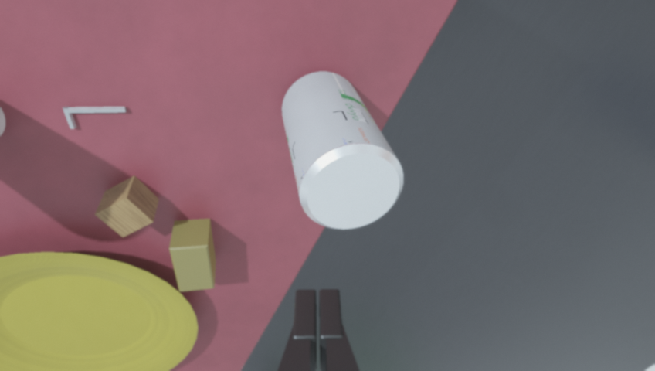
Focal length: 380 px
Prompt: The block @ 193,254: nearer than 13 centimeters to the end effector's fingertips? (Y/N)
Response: N.

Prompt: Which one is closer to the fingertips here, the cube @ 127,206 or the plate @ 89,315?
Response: The cube.

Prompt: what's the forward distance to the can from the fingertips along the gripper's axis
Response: 8.9 centimeters in the pointing direction.

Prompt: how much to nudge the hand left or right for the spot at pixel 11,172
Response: From here, 24.9 centimeters to the left.

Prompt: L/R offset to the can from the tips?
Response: Roughly 1.3 centimeters to the right for the can.

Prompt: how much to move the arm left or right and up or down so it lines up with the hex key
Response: The move is 17.2 centimeters to the left and 2.9 centimeters up.

